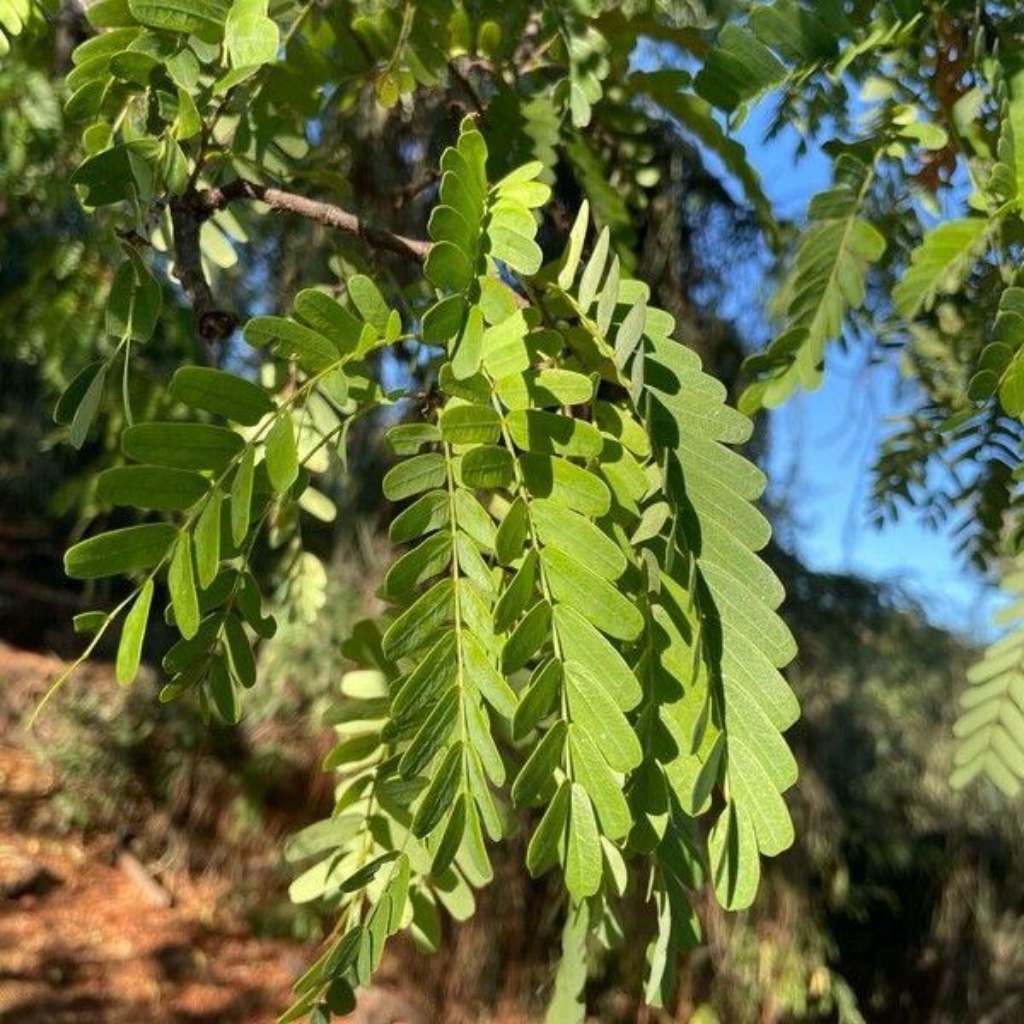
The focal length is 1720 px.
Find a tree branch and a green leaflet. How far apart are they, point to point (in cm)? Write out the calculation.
Tree branch: pixel (311, 214), depth ≈ 32.4 cm
Green leaflet: pixel (181, 446), depth ≈ 28.6 cm
Gap across the image ≈ 4.8 cm
Depth gap = 32.4 − 28.6 = 3.8 cm
Straight-line distance = √(gap across the image² + depth gap²) = √(4.8² + 3.8²) = 6.1 cm
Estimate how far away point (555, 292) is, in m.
0.313
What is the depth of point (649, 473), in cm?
29.6
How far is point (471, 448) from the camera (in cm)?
28.7
